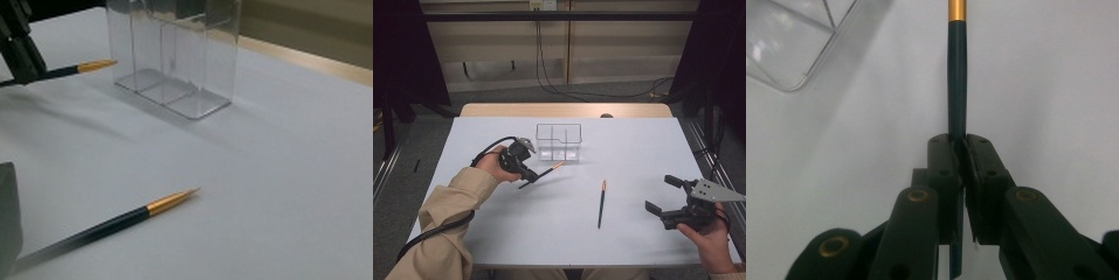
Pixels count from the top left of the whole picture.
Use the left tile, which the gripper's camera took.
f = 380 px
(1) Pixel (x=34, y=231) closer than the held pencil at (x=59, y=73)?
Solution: Yes.
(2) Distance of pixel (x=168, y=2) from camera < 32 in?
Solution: Yes.
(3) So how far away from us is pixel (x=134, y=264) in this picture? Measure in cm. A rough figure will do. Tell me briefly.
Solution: The camera sees pixel (x=134, y=264) at a depth of 21 cm.
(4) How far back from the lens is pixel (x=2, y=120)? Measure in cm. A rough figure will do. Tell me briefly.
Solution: Looking through the camera, pixel (x=2, y=120) is about 35 cm away.
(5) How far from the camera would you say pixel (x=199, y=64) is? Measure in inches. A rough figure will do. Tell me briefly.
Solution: The range from the camera to pixel (x=199, y=64) is 13 in.
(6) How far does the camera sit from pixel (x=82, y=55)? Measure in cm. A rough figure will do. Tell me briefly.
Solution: From the viewpoint of this photo, pixel (x=82, y=55) is 50 cm away.
